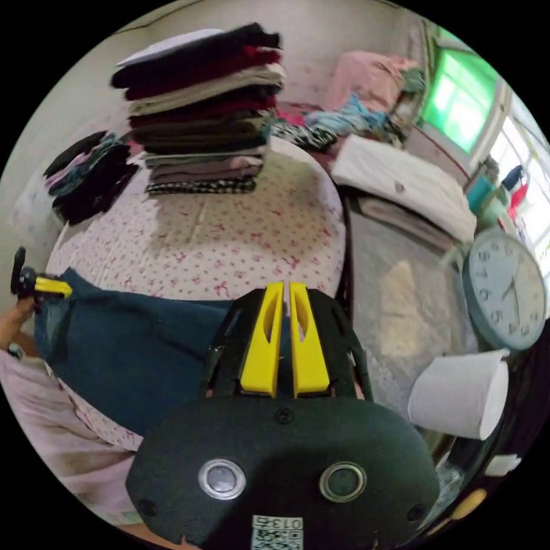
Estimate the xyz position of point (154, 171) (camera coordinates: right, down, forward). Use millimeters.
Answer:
(-365, -318, 384)

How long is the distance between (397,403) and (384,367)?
7.8 cm

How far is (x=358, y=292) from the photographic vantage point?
278 mm

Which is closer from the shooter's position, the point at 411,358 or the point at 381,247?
the point at 411,358

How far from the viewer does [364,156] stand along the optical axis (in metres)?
0.339

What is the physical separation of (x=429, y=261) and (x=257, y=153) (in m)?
0.522

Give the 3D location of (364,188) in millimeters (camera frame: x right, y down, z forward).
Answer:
(196, -194, 319)

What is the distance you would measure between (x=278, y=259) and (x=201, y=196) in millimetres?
312

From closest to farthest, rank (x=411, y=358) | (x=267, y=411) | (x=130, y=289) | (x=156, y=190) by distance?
1. (x=267, y=411)
2. (x=411, y=358)
3. (x=130, y=289)
4. (x=156, y=190)

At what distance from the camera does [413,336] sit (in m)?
0.240

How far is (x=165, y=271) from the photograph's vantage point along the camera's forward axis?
33.3 cm

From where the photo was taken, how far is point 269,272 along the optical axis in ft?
1.096

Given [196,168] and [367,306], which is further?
[196,168]

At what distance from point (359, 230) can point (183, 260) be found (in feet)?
1.298

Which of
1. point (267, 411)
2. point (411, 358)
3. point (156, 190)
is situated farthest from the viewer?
point (156, 190)

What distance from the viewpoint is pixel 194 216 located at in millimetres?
404

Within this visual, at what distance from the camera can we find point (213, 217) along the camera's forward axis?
39.9 centimetres

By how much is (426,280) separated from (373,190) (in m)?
0.238

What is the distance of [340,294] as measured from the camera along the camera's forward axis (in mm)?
321

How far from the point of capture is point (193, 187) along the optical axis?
435 millimetres

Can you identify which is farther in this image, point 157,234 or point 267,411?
point 157,234

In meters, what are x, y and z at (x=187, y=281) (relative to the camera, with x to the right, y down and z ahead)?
(-0.180, 0.012, 0.322)

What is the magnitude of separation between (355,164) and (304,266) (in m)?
0.283
